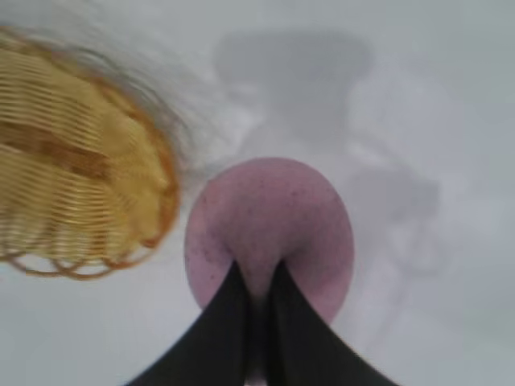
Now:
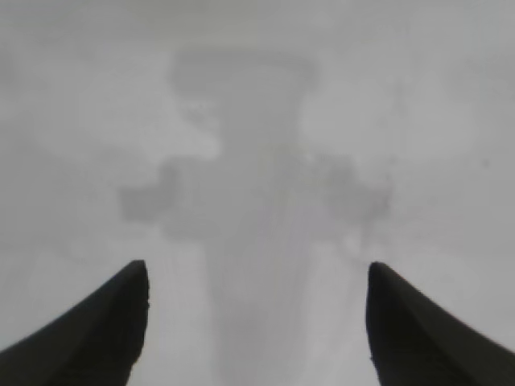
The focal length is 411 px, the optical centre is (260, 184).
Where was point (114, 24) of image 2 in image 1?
[416, 124]
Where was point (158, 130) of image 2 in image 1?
[403, 228]
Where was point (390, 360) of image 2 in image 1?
on the gripper
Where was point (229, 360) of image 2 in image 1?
out of view
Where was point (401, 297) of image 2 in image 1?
on the gripper
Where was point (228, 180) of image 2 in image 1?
[440, 295]
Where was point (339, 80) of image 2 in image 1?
out of view
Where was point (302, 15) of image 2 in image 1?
out of view
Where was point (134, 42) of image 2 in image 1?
[425, 146]
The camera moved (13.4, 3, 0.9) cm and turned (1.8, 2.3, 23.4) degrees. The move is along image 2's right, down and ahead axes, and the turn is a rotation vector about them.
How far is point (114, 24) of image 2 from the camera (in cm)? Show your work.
Same point in image 1: (416, 124)
Lens distortion: small
Without the rotation = (416, 124) rotated by (-1.8, -2.3, -23.4) degrees = (364, 85)
Parallax in x = 364 − 114 = 250 px
Pixels from centre = 364 − 260 = 104 px
Depth = (focal length × move right − pixels from centre × move ahead) ÷ parallax = (411 × 13.4 − 104 × 0.9) ÷ 250 = (5507.4 − 93.6) ÷ 250 = 5413.8 ÷ 250 = 21.7 cm
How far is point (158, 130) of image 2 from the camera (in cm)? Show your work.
Same point in image 1: (403, 228)
Lens distortion: small
Without the rotation = (403, 228) rotated by (-1.8, -2.3, -23.4) degrees = (394, 184)
Parallax in x = 394 − 158 = 236 px
Pixels from centre = 394 − 260 = 134 px
Depth = (focal length × move right − pixels from centre × move ahead) ÷ parallax = (411 × 13.4 − 134 × 0.9) ÷ 236 = (5507.4 − 120.6) ÷ 236 = 5386.8 ÷ 236 = 22.8 cm
